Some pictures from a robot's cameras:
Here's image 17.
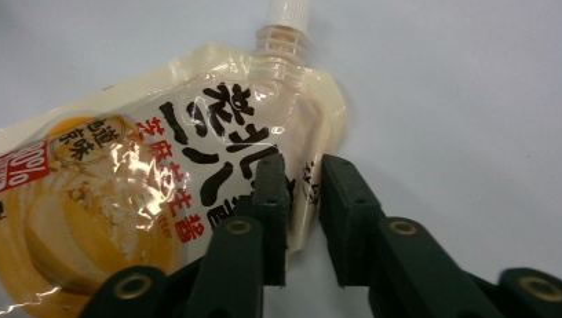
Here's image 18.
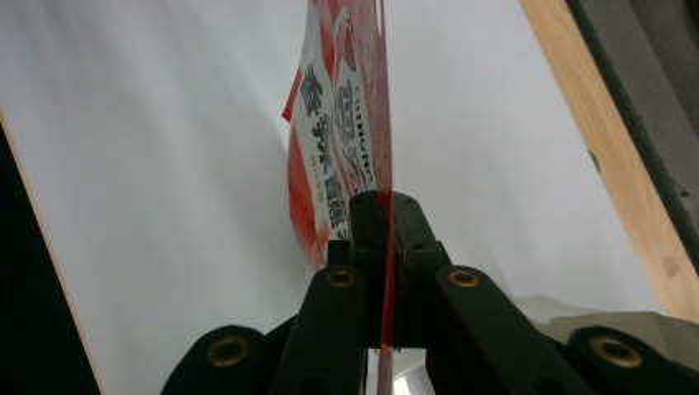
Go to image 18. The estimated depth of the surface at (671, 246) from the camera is 415 mm.
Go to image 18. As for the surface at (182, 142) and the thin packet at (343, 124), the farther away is the surface at (182, 142).
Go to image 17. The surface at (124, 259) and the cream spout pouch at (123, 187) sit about 22 mm from each other.
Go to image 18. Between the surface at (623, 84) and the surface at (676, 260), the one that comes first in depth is the surface at (676, 260).
